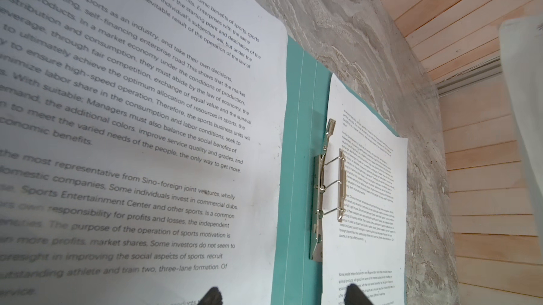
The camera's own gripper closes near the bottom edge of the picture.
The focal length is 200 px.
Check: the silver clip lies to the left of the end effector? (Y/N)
N
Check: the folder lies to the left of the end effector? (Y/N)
N
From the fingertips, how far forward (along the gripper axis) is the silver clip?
Depth-wise, along the approach, the silver clip lies in front of the fingers by 11.5 cm.
